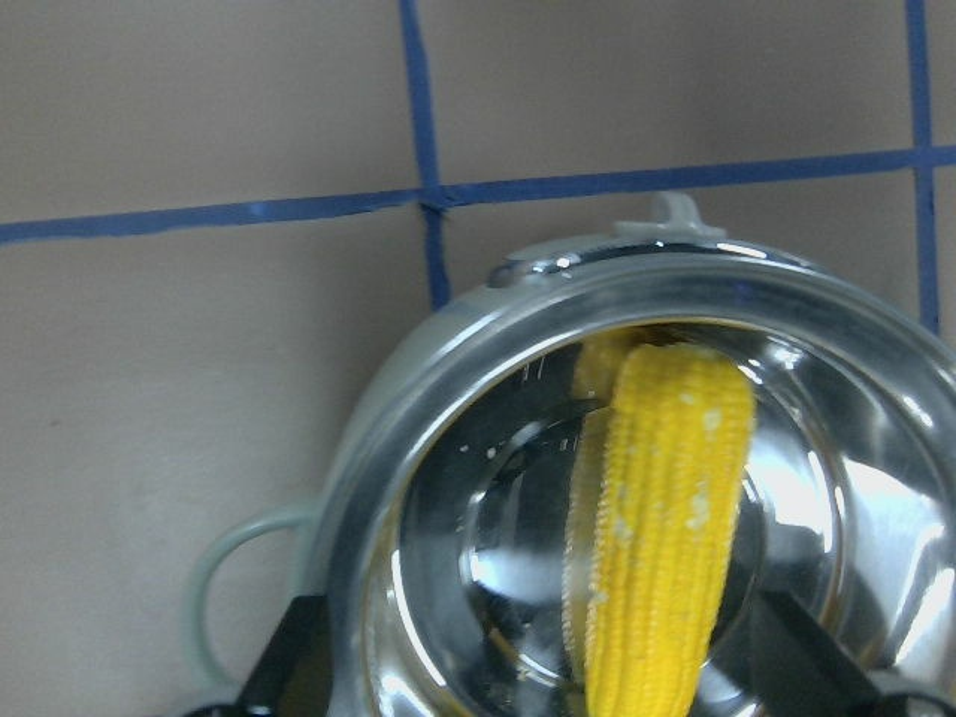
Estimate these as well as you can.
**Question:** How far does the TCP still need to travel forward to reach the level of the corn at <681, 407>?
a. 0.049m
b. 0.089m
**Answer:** b

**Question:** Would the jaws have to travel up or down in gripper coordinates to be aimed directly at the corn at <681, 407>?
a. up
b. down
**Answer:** a

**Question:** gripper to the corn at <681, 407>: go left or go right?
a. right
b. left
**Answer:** a

